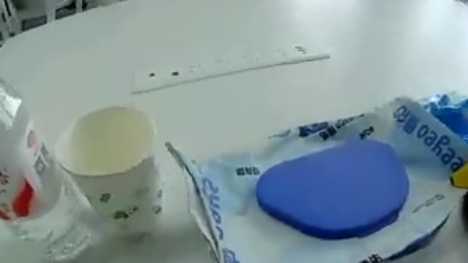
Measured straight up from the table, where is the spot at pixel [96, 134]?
~0.073 meters
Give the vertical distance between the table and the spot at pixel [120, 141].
~0.071 meters
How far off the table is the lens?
~0.194 meters
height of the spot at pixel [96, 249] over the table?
~0.000 meters
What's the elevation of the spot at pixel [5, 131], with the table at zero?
~0.121 meters
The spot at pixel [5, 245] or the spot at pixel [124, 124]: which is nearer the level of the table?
the spot at pixel [5, 245]
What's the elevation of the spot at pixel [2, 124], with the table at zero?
~0.125 meters
